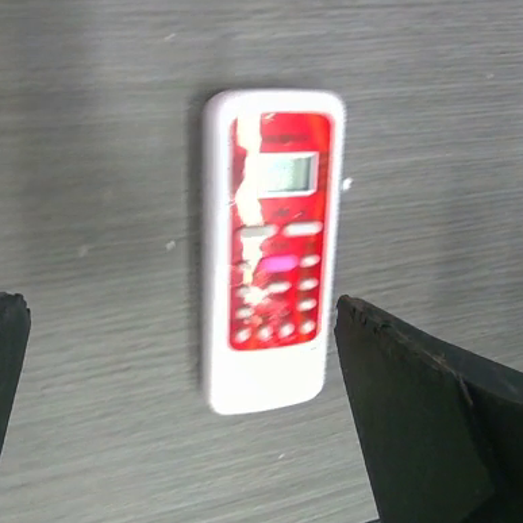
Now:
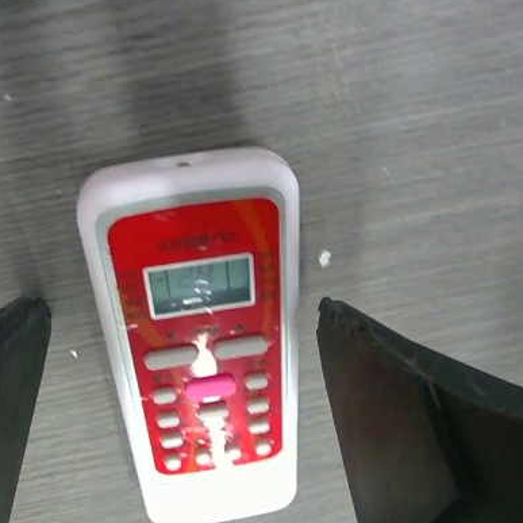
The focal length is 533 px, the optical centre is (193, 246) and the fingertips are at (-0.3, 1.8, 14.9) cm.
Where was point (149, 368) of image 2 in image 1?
[238, 241]
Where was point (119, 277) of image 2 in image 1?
[231, 161]
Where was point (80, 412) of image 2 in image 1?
[163, 304]
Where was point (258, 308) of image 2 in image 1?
[316, 198]
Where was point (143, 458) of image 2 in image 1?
[220, 331]
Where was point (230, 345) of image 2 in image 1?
[295, 225]
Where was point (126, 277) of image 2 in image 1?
[235, 161]
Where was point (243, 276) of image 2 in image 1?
[309, 170]
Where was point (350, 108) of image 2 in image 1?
[366, 77]
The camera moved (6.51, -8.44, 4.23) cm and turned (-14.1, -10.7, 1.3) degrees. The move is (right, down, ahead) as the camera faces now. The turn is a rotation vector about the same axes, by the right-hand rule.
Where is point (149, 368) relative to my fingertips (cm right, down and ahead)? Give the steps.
Match in image 1: (238, 241)
Lens distortion: small
Corrected for the turn = (238, 241) rotated by (14.1, 10.7, -1.3) degrees = (343, 102)
Parallax in y = 102 - 368 = -266 px
Pixels from centre = 102 - 246 = -144 px
Depth = (focal length × move down - pixels from centre × move ahead) / parallax = (533 × (-8.44) - (-144) × 4.23) / (-266) = (-4498.52 - (-609.12)) / (-266) = -3889.4 / (-266) = 14.6 cm
Right of the camera = (x - centre x) × depth / focal length = (149 - 193) × 14.6 / 533 = -1.2 cm
Down from the camera = (y - centre y) × depth / focal length = (368 - 246) × 14.6 / 533 = 3.3 cm
From the fingertips = (right, down, depth) - fingertips = (-1.2, 3.3, 14.6) - (-0.3, 1.8, 14.9) = (-0.9, 1.5, -0.3) cm
If I closed now, would that point be between the fingertips? yes
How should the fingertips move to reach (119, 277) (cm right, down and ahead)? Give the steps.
Match in image 1: (231, 161)
Lens distortion: small
Corrected for the turn = (231, 161) rotated by (14.1, 10.7, -1.3) degrees = (337, 10)
Parallax in y = 10 - 277 = -267 px
Pixels from centre = 10 - 246 = -236 px
Depth = (focal length × move down - pixels from centre × move ahead) / parallax = (533 × (-8.44) - (-236) × 4.23) / (-267) = (-4498.52 - (-998.28)) / (-267) = -3500.24 / (-267) = 13.1 cm
Right of the camera = (x - centre x) × depth / focal length = (119 - 193) × 13.1 / 533 = -1.8 cm
Down from the camera = (y - centre y) × depth / focal length = (277 - 246) × 13.1 / 533 = 0.8 cm
From the fingertips = (right, down, depth) - fingertips = (-1.8, 0.8, 13.1) - (-0.3, 1.8, 14.9) = (-1.5, -1.0, -1.8) cm
If I closed now, would that point be between the fingertips? no
